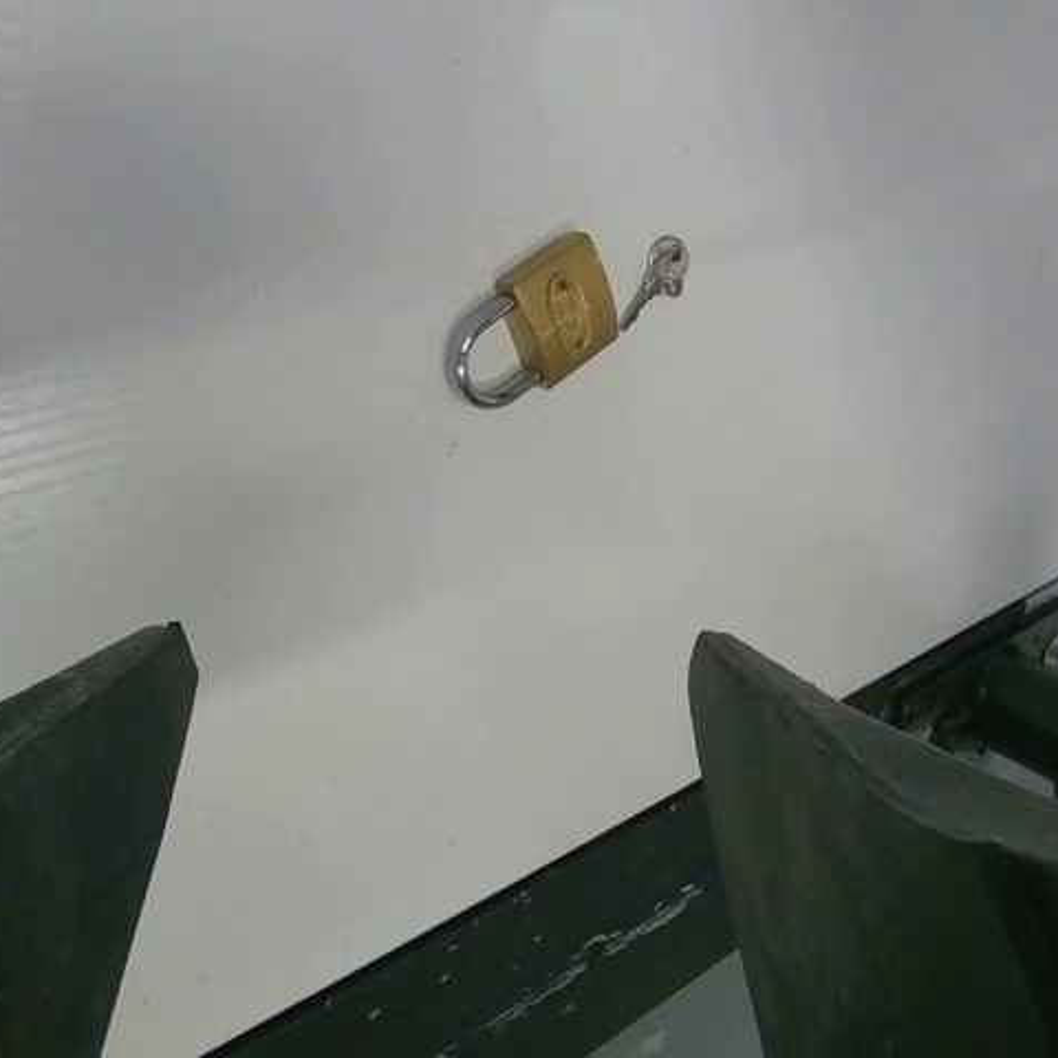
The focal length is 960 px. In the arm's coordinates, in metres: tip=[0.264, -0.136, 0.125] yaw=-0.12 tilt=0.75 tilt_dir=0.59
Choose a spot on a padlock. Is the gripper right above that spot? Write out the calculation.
Padlock: at (554, 303)
Where the gripper would land: (184, 442)
Offset right in the picture ≈ 0.111 m
Offset up in the picture ≈ 0.024 m
Picture right, in the arm's axes = (cos(yaw), sin(yaw)) = (cos(-0.12), sin(-0.12)) = (0.993, -0.120)
Picture up, in the arm's axes = (-sin(yaw), cos(yaw)) = (0.120, 0.993)
Move = offset right × picture right + offset up × picture up = 0.111 × (0.993, -0.120) + 0.024 × (0.120, 0.993) = (0.113, 0.011) m
Target = tip + move = (0.264, -0.136) + (0.113, 0.011) = (0.377, -0.125) m
Distance to move = √(0.113² + 0.011²) = 0.114 m
Lined up (within 0.02 m)? 0.114 ≥ 0.02, so no
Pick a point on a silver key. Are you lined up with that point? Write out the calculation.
Silver key: at (664, 274)
Where the gripper would land: (184, 442)
Offset right in the picture ≈ 0.166 m
Offset up in the picture ≈ 0.026 m
Picture right, in the arm's axes = (cos(yaw), sin(yaw)) = (cos(-0.12), sin(-0.12)) = (0.993, -0.120)
Picture up, in the arm's axes = (-sin(yaw), cos(yaw)) = (0.120, 0.993)
Move = offset right × picture right + offset up × picture up = 0.166 × (0.993, -0.120) + 0.026 × (0.120, 0.993) = (0.168, 0.006) m
Target = tip + move = (0.264, -0.136) + (0.168, 0.006) = (0.432, -0.130) m
Distance to move = √(0.168² + 0.006²) = 0.168 m
Lined up (within 0.02 m)? 0.168 ≥ 0.02, so no
